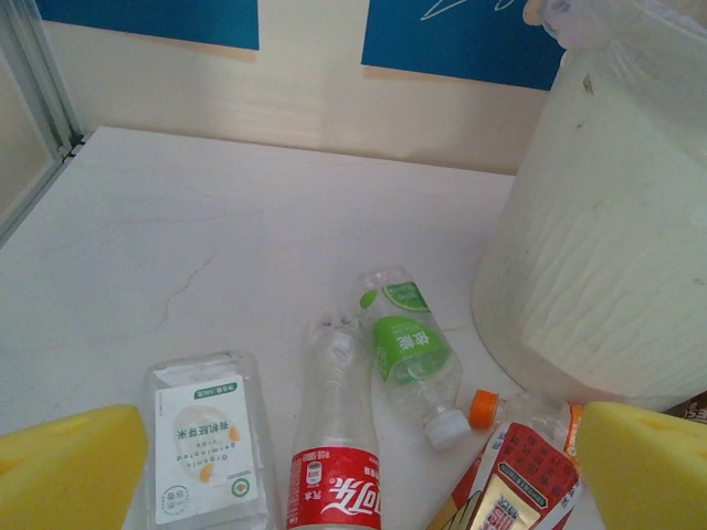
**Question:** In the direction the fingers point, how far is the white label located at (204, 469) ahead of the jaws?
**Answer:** Around 0.121 m to go.

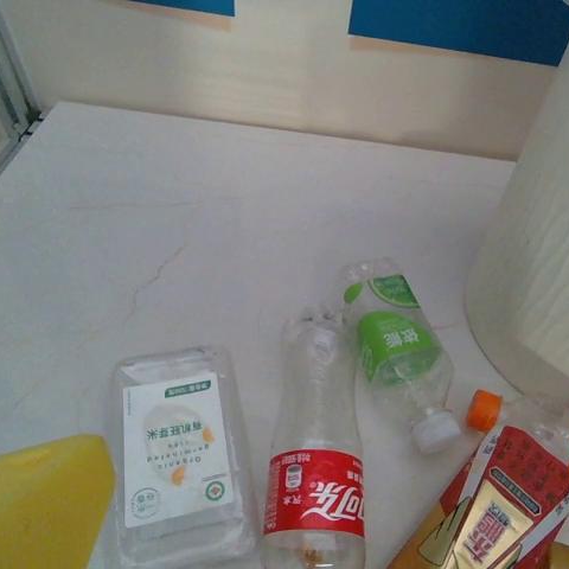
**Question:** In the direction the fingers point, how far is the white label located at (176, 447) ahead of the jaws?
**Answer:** Around 0.143 m to go.

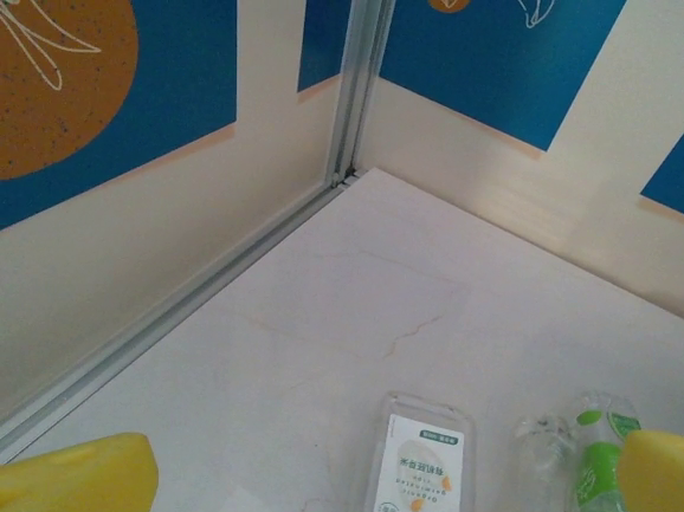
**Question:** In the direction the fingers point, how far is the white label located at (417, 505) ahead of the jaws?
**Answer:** Around 0.153 m to go.

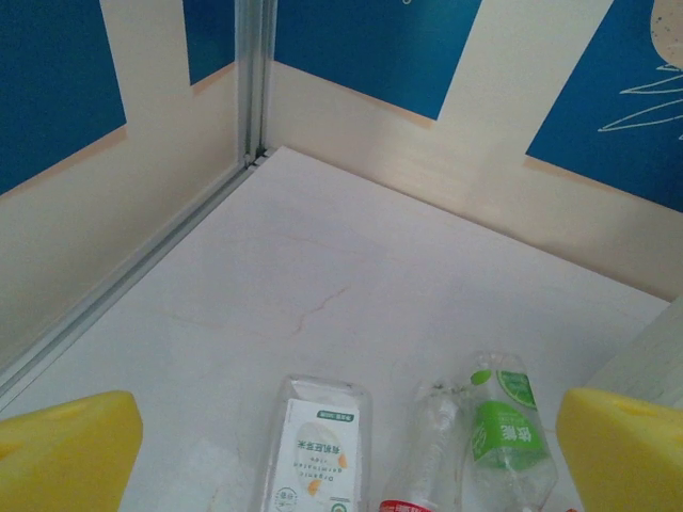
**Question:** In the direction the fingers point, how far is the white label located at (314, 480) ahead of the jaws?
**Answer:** Around 0.137 m to go.

